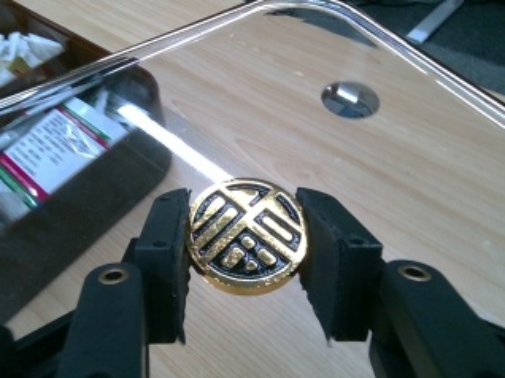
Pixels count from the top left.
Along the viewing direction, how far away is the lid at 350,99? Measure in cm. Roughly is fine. About 31 centimeters.
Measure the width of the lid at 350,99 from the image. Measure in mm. About 50 millimeters.
